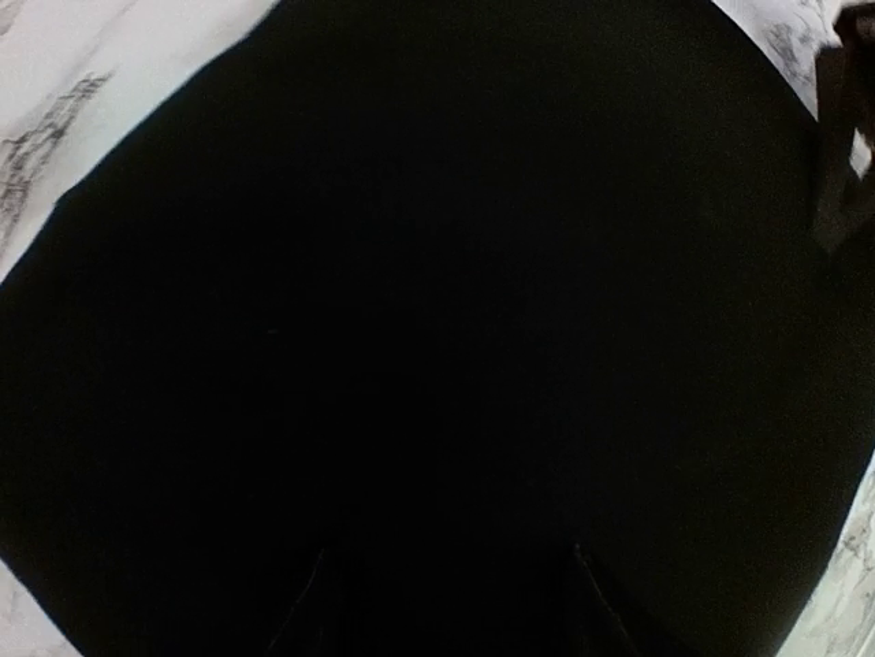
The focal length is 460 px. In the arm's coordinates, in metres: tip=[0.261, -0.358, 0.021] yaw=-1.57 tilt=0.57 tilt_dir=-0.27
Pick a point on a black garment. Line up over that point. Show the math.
Black garment: pixel (447, 293)
Where the gripper would land: (447, 570)
Offset right in the image: about 0.001 m
Offset up in the image: about 0.064 m
Image right, in the arm's axes = (cos(yaw), sin(yaw)) = (cos(-1.57), sin(-1.57)) = (0.001, -1.000)
Image up, in the arm's axes = (-sin(yaw), cos(yaw)) = (1.000, 0.001)
Move = offset right * image right + offset up * image up = 0.001 * (0.001, -1.000) + 0.064 * (1.000, 0.001) = (0.064, -0.001) m
Target = tip + move = (0.261, -0.358) + (0.064, -0.001) = (0.325, -0.359) m
Distance to move = sqrt(0.064^2 + (-0.001)^2) = 0.064 m
Lined up to begin with (within 0.02 m)? 0.064 >= 0.02, so no
